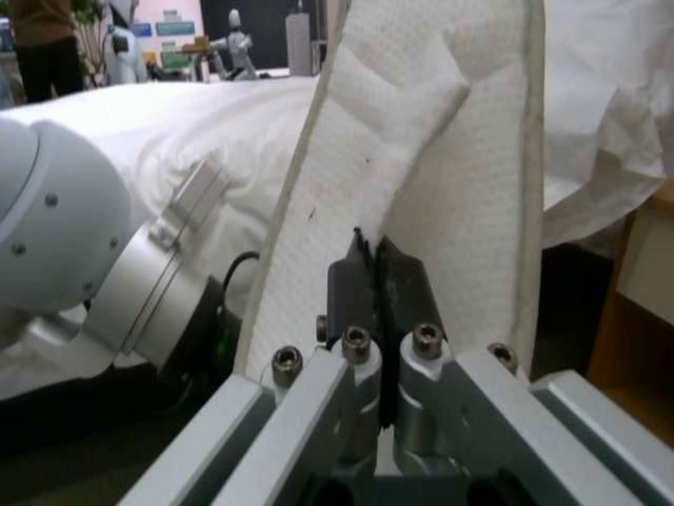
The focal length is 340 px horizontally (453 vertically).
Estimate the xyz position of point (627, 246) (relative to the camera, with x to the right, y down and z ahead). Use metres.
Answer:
(0.553, -0.007, 0.646)

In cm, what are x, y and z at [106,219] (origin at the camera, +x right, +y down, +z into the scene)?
(-18.1, -1.9, 26.7)

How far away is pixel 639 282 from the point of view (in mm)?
633

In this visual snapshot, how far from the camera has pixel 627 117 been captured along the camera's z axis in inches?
20.97

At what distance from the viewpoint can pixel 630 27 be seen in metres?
0.73

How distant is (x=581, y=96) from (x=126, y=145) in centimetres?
69.4

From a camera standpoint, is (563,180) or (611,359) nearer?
(563,180)

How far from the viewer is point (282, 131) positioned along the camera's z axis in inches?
21.21

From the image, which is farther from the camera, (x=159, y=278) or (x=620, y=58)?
(x=620, y=58)

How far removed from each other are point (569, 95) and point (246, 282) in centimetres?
55.5

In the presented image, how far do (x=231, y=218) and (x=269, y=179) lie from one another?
7.0cm

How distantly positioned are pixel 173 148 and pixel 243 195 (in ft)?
0.38

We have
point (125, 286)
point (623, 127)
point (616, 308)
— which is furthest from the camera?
point (616, 308)

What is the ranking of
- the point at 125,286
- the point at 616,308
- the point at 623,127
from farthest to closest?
1. the point at 616,308
2. the point at 623,127
3. the point at 125,286

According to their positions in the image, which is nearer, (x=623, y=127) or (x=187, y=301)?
(x=187, y=301)

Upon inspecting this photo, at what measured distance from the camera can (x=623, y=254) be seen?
0.65 metres

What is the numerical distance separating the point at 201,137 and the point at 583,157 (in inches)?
23.20

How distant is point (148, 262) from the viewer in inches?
10.68

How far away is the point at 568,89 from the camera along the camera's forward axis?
551mm

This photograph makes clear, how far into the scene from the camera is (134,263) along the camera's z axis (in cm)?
27.0

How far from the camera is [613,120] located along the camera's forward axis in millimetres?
524

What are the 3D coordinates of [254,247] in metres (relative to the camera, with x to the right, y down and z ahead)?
(-0.119, -0.004, 0.496)

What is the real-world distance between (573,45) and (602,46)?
0.06 metres
